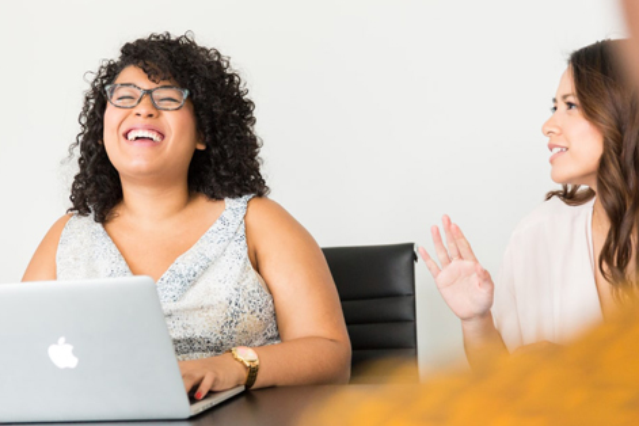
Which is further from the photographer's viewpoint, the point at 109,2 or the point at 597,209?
the point at 109,2

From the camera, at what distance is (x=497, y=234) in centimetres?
298

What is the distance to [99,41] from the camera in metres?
3.42

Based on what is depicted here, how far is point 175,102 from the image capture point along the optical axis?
2063 mm

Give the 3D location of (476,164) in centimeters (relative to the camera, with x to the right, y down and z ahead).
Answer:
(55, -17, 298)

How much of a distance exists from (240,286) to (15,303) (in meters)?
0.70

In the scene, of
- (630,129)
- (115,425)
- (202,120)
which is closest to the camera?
(115,425)

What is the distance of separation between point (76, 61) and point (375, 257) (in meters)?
1.74

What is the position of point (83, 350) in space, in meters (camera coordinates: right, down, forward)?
(-0.34, 0.20, 1.22)

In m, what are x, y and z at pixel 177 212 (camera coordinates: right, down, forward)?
(-0.35, 0.00, 2.07)

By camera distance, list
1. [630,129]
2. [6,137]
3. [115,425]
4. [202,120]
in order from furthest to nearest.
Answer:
[6,137] → [202,120] → [630,129] → [115,425]

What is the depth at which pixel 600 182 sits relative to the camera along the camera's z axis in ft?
5.96

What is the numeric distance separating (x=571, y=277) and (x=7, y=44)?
8.53 ft

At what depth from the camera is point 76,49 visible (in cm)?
344

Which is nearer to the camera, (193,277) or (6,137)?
(193,277)

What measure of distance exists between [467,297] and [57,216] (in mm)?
2162

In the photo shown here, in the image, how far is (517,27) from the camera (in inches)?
116

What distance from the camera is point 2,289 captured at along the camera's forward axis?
48.7 inches

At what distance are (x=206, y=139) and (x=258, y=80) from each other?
111 centimetres

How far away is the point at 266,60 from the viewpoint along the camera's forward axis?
3202mm

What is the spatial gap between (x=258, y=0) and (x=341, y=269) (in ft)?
4.37

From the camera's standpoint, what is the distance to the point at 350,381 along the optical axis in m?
1.89

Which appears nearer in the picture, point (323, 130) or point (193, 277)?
point (193, 277)
